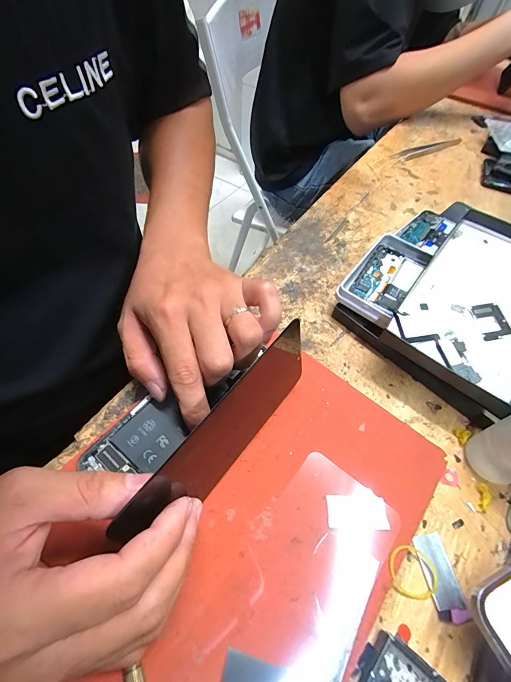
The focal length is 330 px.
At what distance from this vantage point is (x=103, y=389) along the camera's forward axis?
31.3cm

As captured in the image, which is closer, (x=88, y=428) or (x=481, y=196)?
(x=88, y=428)

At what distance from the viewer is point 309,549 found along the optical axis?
204 mm

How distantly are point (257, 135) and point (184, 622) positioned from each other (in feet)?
2.64

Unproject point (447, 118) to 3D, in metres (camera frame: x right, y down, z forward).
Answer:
(0.328, -0.380, 0.556)

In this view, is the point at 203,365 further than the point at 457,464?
No

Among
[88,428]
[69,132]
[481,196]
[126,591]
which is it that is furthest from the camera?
[481,196]

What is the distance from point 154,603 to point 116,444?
0.348 ft

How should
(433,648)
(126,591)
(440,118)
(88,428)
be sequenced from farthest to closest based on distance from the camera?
1. (440,118)
2. (88,428)
3. (433,648)
4. (126,591)

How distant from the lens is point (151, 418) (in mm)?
236

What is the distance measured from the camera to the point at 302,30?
0.56 meters

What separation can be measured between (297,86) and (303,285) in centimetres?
50.5

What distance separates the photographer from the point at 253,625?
0.18 meters

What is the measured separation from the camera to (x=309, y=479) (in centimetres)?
22.7

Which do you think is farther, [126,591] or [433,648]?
[433,648]

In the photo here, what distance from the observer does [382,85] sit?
0.50 metres

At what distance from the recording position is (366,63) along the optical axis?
1.627 ft

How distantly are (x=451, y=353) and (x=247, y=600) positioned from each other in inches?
8.59

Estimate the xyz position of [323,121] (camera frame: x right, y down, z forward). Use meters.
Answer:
(0.139, -0.447, 0.666)

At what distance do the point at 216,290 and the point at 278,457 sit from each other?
0.13 meters

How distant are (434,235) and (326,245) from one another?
4.36 inches

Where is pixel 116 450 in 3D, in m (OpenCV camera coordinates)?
(-0.095, 0.075, 0.222)

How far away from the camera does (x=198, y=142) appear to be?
0.34 m
